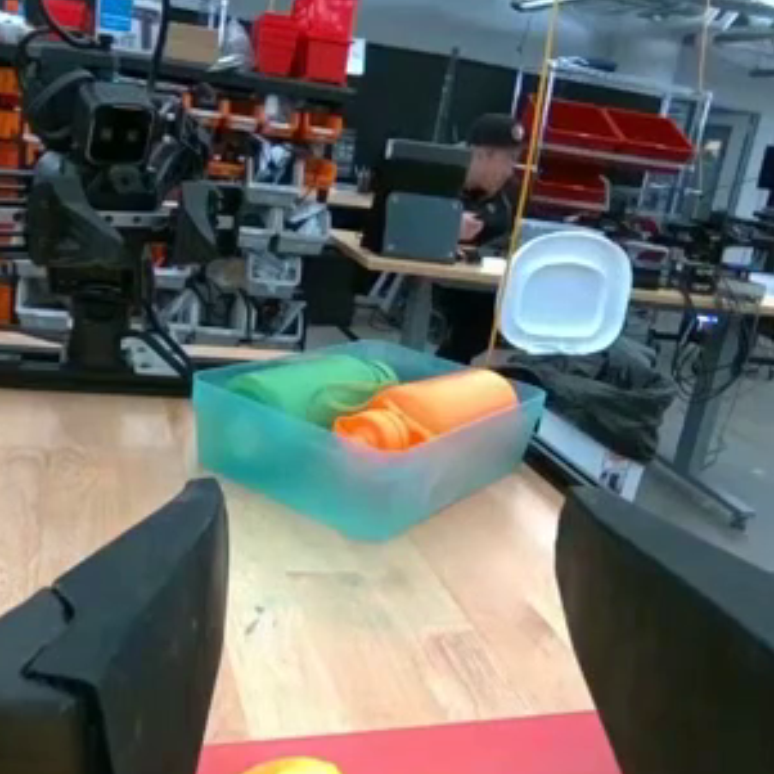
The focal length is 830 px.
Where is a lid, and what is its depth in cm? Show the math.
Pixel: (567, 297)
Endpoints: (565, 232), (565, 353)
Span in pixels = 353 - 232 = 121 px
True span ≈ 33.8 cm
Depth = focal length * true span / span in pixels = 830 * 33.8 / 121 = 231.9 cm
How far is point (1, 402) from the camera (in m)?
0.685
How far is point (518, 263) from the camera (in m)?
2.278
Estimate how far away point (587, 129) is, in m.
3.436
